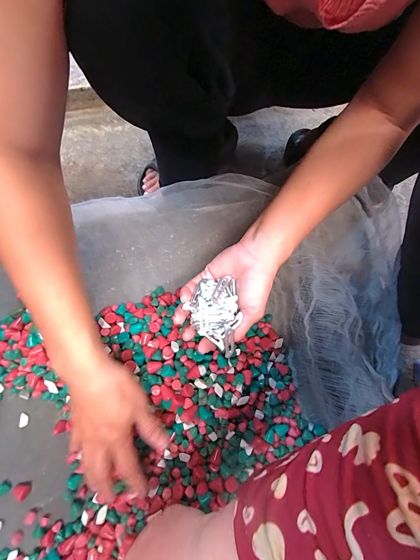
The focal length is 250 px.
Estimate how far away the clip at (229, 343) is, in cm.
26.5
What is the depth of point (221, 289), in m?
0.270
